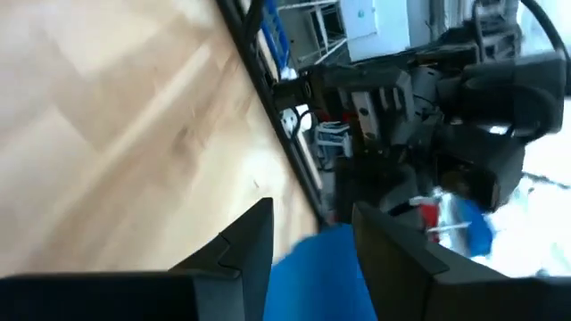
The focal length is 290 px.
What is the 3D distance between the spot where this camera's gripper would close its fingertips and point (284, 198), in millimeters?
471

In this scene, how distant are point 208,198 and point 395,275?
0.288 metres

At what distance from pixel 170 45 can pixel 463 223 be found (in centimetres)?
320.6

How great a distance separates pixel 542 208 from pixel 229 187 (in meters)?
4.362

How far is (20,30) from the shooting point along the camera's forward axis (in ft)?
0.586

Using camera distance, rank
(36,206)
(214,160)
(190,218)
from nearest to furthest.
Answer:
(36,206), (190,218), (214,160)

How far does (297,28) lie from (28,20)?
378.6cm

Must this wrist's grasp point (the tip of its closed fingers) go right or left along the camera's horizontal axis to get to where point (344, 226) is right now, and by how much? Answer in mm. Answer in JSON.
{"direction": "right", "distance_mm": 25}

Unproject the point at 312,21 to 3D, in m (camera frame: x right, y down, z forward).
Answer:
(0.326, -1.819, 3.741)

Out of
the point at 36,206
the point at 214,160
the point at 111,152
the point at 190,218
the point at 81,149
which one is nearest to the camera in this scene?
the point at 36,206

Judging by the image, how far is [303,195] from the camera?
711 mm

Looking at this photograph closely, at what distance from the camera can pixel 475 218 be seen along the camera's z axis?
2791mm

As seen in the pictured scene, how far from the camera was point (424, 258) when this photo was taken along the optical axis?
65 millimetres

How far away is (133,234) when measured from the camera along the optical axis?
229 millimetres

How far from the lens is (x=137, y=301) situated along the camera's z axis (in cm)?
3.5

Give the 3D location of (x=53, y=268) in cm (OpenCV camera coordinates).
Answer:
(-14.0, 6.4, 17.1)

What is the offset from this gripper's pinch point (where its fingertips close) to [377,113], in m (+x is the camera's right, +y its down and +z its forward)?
(0.048, -0.050, 0.079)

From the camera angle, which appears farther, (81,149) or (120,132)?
(120,132)

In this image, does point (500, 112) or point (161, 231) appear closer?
point (500, 112)

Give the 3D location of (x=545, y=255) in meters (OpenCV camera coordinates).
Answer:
(2.924, 1.063, 3.248)

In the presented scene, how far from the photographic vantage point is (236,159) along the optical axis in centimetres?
42.0

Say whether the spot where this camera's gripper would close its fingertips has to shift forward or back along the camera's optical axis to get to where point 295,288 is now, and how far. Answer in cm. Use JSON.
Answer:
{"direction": "forward", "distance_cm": 4.7}

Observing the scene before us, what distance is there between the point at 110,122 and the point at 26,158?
0.221 ft

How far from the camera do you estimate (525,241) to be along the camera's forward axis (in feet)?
11.090

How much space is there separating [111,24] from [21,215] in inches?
6.78

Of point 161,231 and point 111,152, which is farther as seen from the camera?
point 161,231

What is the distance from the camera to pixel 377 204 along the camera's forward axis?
0.194 meters
